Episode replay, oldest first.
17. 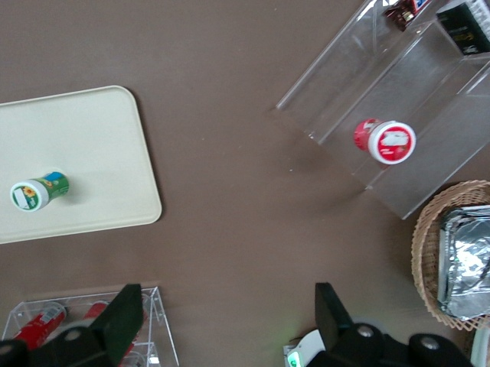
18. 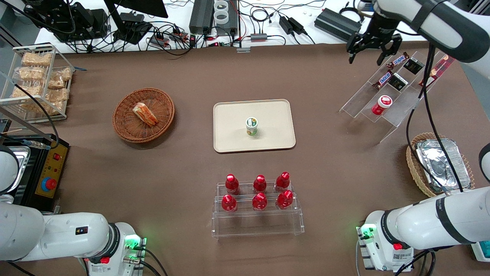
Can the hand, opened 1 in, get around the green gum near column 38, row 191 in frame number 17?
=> No
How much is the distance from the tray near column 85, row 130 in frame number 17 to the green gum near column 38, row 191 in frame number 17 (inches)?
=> 5 in
